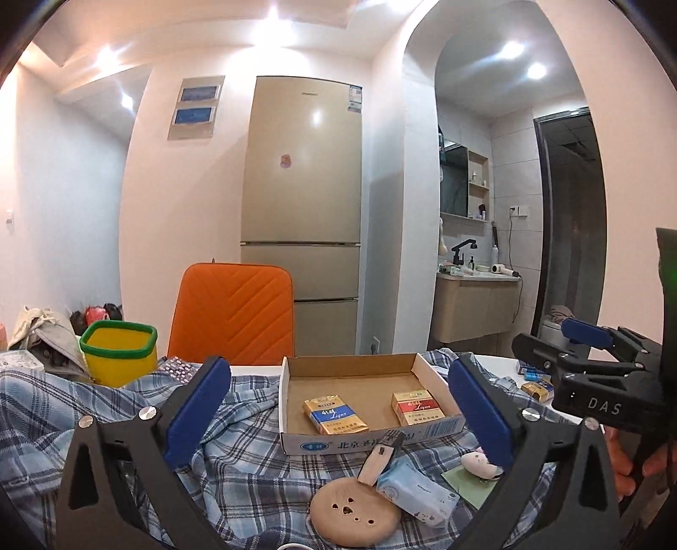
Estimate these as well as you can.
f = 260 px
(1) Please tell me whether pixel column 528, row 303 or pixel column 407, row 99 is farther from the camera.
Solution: Pixel column 528, row 303, I'd say.
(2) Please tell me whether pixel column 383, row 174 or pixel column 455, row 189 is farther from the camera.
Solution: Farther: pixel column 455, row 189
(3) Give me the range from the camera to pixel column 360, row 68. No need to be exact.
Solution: Somewhere near 5 feet.
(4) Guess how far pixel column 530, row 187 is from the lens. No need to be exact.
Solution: Roughly 5 feet.
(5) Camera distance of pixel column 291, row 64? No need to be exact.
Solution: Approximately 4 feet.
